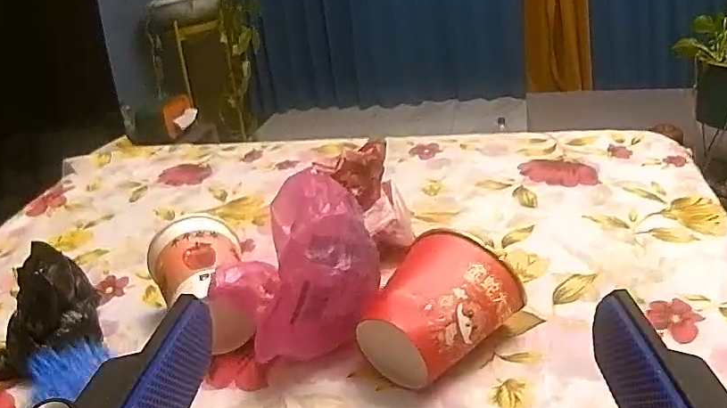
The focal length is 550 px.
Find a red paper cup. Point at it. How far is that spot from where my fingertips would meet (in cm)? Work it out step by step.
Where the fingertips would meet: pixel (404, 314), depth ≈ 12.9 cm
Red paper cup: pixel (444, 305), depth ≈ 28.9 cm
Forward = object depth - fingertip depth = 28.9 - 12.9 = 16.0 cm
Right of the fingertips ≈ 2.3 cm
Down from the fingertips ≈ 4.0 cm
Straight-line distance = √(forward² + right² + down²) = √(16.0² + 2.3² + 4.0²) = 16.7 cm
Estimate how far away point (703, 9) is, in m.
2.737
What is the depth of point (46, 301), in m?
0.296
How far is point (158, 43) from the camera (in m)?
2.034
